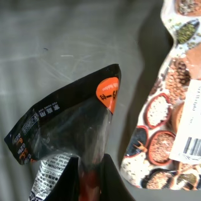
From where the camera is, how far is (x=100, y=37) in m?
0.141

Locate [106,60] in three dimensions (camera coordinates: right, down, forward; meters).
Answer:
(0.005, -0.031, 0.143)

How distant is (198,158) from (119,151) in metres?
0.058

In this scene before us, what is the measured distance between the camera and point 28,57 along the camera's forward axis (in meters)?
0.134

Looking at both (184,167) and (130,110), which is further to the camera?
(130,110)

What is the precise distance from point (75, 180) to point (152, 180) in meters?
0.075

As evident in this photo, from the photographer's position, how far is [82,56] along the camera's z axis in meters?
0.140

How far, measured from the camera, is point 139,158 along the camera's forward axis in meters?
0.124

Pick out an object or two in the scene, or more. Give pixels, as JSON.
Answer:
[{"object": "dark pouch", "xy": [74, 123]}]

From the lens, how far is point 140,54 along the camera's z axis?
0.146m

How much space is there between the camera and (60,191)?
6.0 cm

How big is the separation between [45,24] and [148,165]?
125mm

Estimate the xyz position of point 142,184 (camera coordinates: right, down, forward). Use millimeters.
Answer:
(29, 58, 126)

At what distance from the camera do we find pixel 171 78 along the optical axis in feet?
0.359

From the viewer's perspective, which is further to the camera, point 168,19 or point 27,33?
point 27,33

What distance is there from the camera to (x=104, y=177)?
0.232ft
